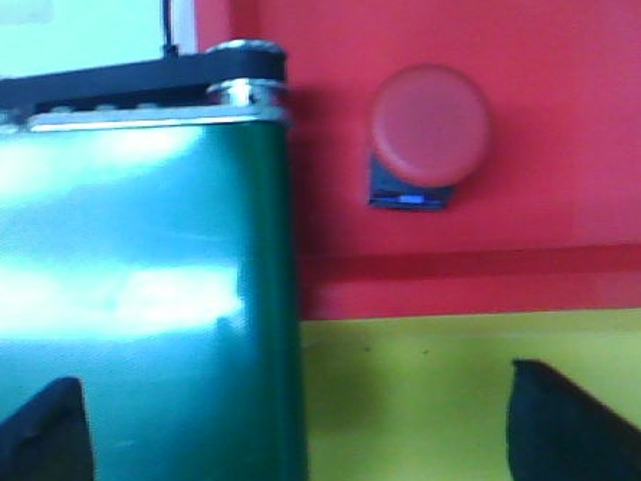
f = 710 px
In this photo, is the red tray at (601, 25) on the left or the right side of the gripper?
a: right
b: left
a
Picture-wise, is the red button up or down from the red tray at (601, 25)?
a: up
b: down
b
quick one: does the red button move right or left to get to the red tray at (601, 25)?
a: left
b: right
b
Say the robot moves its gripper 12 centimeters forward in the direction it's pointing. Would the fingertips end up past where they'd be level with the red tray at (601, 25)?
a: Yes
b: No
b
